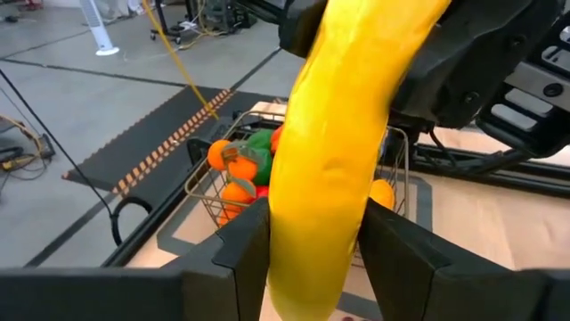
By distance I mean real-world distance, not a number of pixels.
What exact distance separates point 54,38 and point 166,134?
3508 millimetres

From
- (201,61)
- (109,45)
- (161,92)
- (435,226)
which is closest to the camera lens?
(435,226)

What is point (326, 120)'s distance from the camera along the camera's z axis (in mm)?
78

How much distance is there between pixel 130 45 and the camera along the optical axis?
4.08m

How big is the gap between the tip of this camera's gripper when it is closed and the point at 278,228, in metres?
0.02

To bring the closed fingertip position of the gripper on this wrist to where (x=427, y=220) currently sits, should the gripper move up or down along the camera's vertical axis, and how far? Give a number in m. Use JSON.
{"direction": "down", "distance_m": 0.074}

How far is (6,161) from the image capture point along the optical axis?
78.69 inches

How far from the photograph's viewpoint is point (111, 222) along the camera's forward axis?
4.084ft

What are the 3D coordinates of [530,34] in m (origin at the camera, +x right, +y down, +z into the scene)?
(0.089, -0.047, 0.104)

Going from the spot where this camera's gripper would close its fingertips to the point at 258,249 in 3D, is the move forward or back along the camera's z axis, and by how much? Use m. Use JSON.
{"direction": "back", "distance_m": 0.030}

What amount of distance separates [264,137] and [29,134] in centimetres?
254.4

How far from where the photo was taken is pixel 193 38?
166.30 inches

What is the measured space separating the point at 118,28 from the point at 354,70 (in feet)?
19.45

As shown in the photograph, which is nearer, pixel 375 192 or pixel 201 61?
pixel 375 192

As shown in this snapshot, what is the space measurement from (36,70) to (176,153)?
110.88 inches

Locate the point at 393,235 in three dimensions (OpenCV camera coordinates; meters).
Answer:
(0.028, 0.019, 0.076)

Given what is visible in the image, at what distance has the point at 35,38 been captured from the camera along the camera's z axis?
4146 mm

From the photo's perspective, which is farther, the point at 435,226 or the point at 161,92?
the point at 161,92

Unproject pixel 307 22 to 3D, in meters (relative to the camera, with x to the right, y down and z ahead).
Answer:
(0.006, -0.039, 0.080)

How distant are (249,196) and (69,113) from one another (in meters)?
3.00

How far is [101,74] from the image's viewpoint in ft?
10.83

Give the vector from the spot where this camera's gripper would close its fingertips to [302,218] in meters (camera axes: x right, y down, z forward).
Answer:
(-0.006, -0.003, -0.023)

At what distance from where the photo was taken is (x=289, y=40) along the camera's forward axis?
82mm

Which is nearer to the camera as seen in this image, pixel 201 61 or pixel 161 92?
pixel 161 92

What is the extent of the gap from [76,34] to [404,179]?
5.58 m

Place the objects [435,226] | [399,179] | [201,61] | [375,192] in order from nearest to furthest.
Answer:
[375,192]
[435,226]
[399,179]
[201,61]

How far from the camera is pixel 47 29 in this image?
448.4 centimetres
